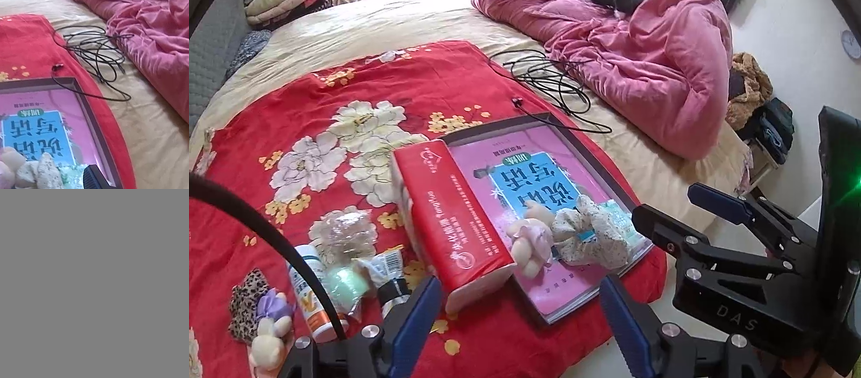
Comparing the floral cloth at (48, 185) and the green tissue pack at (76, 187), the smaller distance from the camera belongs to the floral cloth.
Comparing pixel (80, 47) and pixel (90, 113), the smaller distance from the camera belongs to pixel (90, 113).
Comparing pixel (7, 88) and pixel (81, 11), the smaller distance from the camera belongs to pixel (7, 88).
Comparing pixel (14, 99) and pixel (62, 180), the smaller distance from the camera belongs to pixel (62, 180).
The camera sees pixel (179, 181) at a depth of 14 inches.
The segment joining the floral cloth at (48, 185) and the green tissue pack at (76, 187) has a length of 2 inches.
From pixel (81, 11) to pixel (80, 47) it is 15 inches.
